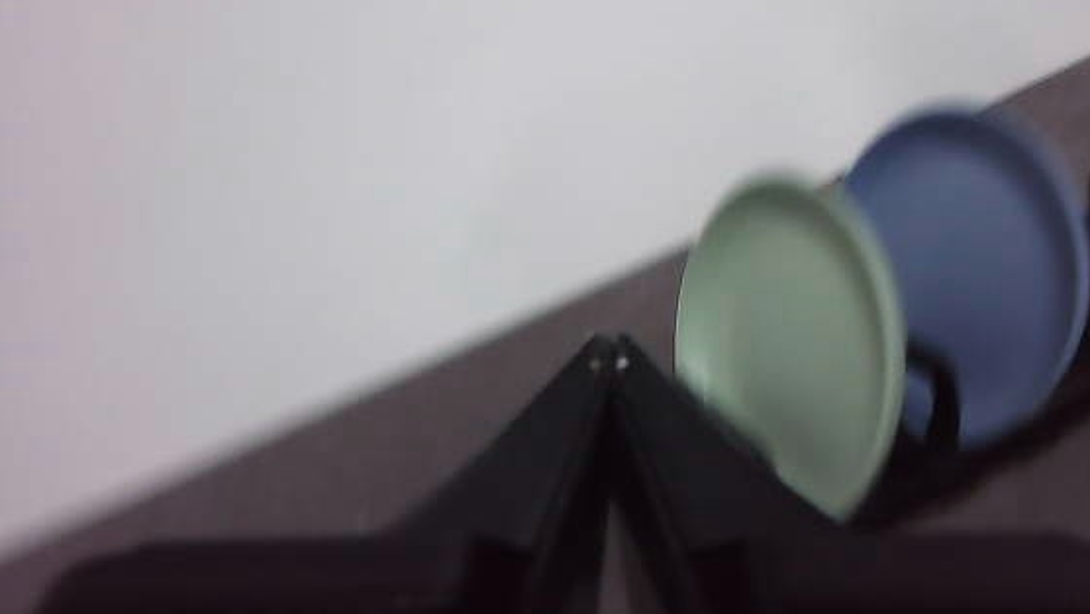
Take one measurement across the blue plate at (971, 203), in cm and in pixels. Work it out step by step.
True size ≈ 17.5 cm
Opposite edges: (927, 113), (1049, 393)
Size in the image = sqrt((1049 - 927)^2 + (393 - 113)^2) = 305 px
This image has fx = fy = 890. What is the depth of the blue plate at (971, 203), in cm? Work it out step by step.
Depth = focal length * true size / size in the image = 890 * 17.5 / 305 = 51.1 cm
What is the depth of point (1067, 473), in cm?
47.8
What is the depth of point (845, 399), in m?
0.454
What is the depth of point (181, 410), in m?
0.728
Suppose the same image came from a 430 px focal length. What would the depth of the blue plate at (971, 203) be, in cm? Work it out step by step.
Depth = focal length * true size / size in the image = 430 * 17.5 / 305 = 24.7 cm
